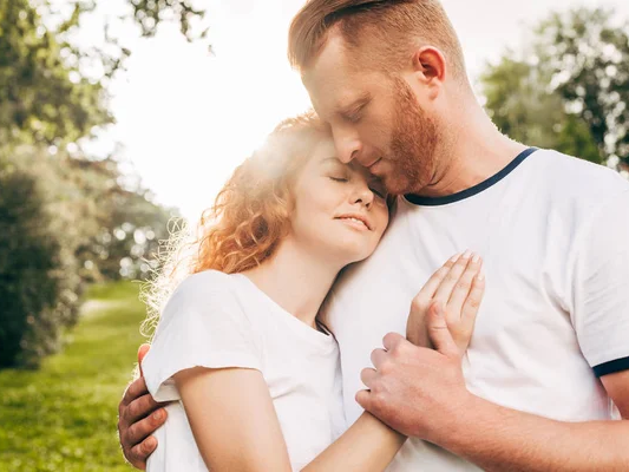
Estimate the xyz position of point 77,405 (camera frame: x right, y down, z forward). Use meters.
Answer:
(-4.40, 3.14, 13.10)

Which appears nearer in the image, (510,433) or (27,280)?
(510,433)

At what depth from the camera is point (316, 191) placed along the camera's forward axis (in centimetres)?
268

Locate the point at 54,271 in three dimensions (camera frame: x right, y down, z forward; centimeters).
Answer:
(-604, 84, 1643)

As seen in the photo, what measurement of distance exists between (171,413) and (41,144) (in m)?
15.9

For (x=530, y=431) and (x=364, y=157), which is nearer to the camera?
(x=530, y=431)

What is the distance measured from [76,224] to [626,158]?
25358 millimetres

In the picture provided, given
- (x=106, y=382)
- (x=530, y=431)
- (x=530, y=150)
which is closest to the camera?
(x=530, y=431)

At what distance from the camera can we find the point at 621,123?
36.6 metres

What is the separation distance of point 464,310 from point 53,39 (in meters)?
6.37

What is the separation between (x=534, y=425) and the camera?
2.06 metres

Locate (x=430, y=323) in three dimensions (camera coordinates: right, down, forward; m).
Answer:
(0.37, 0.28, 2.27)

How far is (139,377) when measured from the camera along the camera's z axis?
2.84 meters

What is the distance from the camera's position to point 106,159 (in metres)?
27.3

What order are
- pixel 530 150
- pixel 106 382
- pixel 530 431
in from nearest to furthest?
pixel 530 431, pixel 530 150, pixel 106 382

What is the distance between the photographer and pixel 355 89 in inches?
100

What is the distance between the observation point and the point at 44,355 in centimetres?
1678

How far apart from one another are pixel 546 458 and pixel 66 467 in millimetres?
8805

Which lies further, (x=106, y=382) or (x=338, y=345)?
(x=106, y=382)

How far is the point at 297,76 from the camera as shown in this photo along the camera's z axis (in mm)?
2763

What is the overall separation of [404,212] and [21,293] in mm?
14718

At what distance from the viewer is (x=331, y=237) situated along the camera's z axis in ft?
8.60

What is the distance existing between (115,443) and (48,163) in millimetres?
8784
